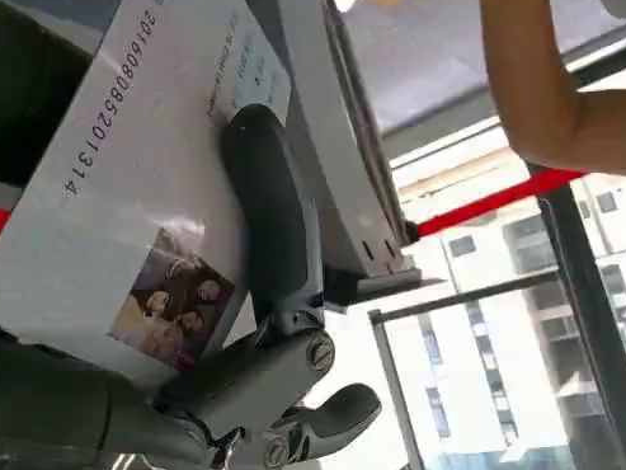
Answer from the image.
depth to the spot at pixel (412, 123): 3.89m.
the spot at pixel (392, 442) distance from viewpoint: 3.80m.
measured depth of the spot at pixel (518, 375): 3.64m.
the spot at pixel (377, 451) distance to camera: 3.62m.
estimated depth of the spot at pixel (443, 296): 3.94m.
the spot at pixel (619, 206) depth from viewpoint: 3.24m.
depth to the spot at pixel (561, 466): 3.48m.
